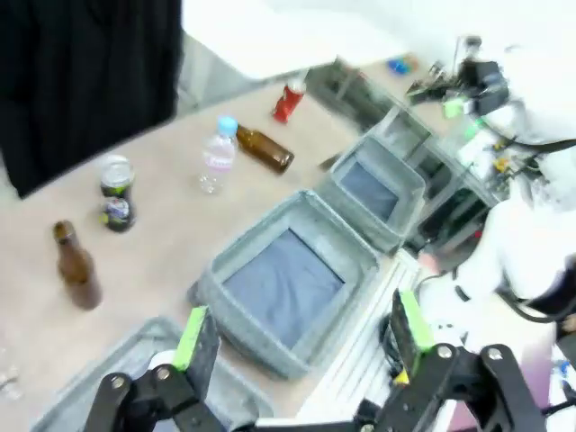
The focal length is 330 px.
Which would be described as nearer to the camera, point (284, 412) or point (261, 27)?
point (284, 412)

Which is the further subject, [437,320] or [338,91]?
[338,91]

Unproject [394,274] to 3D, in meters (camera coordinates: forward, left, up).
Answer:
(0.923, -0.315, -0.157)

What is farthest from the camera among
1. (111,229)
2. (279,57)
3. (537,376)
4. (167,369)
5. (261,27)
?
(261,27)

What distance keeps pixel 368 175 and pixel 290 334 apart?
20.47 inches

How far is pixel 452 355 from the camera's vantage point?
0.289 feet

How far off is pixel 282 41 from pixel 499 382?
4.658ft

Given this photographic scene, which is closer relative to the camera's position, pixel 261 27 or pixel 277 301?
pixel 277 301

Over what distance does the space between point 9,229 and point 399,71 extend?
2180mm

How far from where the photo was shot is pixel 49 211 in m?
0.468

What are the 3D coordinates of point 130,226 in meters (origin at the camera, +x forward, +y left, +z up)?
(0.513, 0.269, -0.009)

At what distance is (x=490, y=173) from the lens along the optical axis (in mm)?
1697

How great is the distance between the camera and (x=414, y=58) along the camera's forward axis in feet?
7.983

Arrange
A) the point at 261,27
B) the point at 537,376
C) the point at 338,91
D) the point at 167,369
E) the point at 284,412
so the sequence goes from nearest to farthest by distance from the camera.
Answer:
the point at 167,369 → the point at 284,412 → the point at 537,376 → the point at 261,27 → the point at 338,91

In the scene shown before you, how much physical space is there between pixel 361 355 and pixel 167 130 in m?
0.694

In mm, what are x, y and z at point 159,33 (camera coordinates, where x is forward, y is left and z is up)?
(600, 282, 413)

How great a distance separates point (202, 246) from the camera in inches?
22.28

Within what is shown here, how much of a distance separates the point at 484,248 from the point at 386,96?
1.165 m

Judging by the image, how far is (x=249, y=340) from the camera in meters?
0.437

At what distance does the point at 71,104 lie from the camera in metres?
0.516

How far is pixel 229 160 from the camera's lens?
1.849ft

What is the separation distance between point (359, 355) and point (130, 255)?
558 millimetres

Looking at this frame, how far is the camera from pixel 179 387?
0.290 feet
